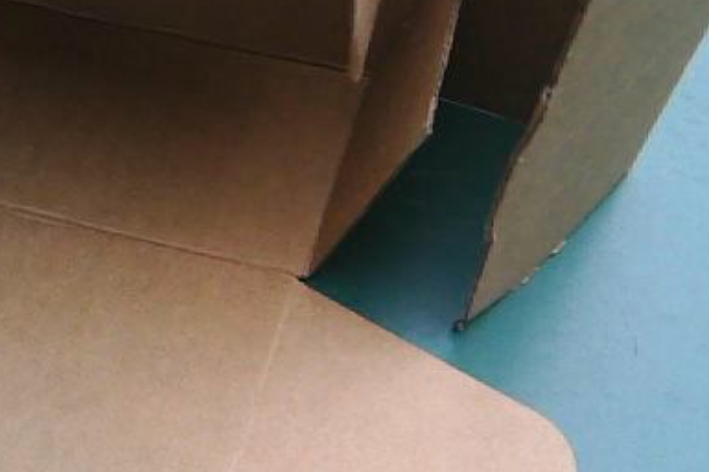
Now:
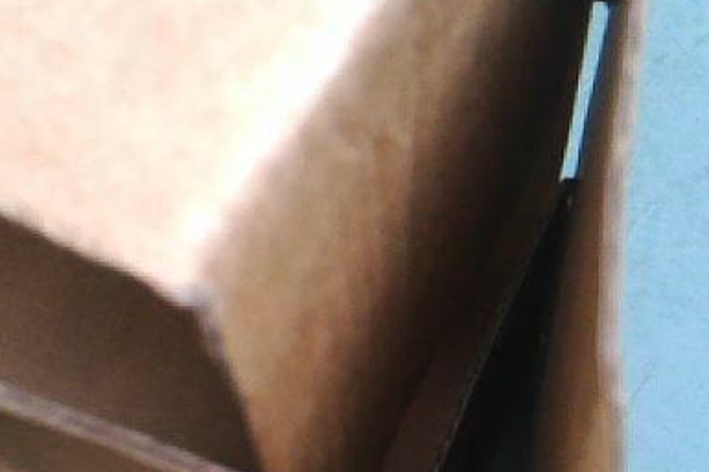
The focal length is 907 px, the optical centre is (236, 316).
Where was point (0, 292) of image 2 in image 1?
out of view
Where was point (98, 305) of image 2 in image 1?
[23, 91]
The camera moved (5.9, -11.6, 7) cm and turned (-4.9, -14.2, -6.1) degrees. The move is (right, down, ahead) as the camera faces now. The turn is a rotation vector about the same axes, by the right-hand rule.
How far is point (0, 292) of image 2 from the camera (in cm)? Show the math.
Match in image 1: out of view, so can't triangulate
Depth ~ 29.0 cm
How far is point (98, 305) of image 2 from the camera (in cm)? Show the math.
Match in image 1: (23, 91)
Lens distortion: small
Without the rotation = (23, 91) rotated by (4.9, 14.2, 6.1) degrees = (278, 3)
Shift in y = 3 - 305 = -302 px
Pixels from centre = 3 - 316 = -313 px
Depth = (focal length * move down - pixels from centre * move ahead) / shift = (907 * (-11.6) - (-313) * 7) / (-302) = (-10521.2 - (-2191)) / (-302) = -8330.2 / (-302) = 27.6 cm
